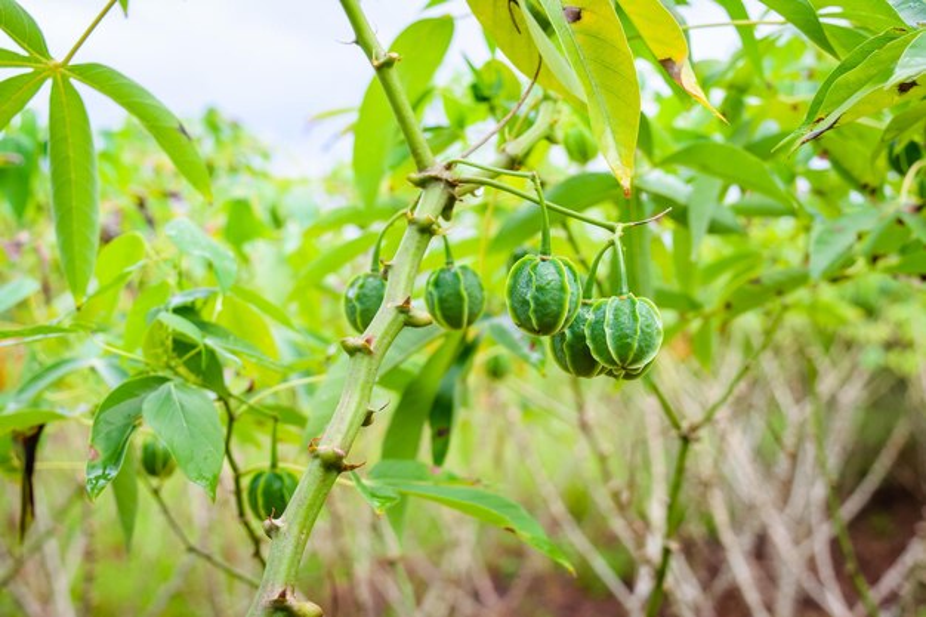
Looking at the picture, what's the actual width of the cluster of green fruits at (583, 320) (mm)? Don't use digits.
thirty-two millimetres
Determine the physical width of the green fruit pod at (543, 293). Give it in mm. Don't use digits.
fourteen millimetres
